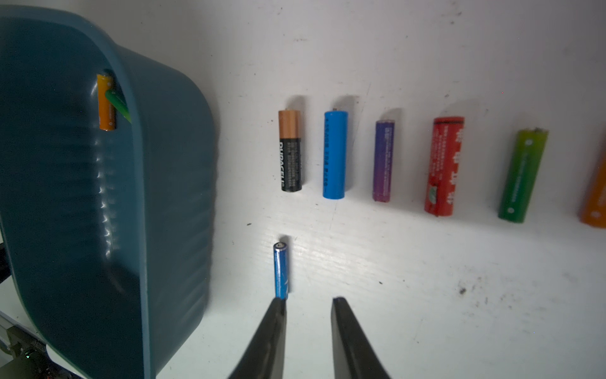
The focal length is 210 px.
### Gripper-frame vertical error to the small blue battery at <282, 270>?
1.3 inches down

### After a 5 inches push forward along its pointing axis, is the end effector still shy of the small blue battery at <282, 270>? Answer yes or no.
no

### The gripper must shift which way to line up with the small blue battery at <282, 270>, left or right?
left

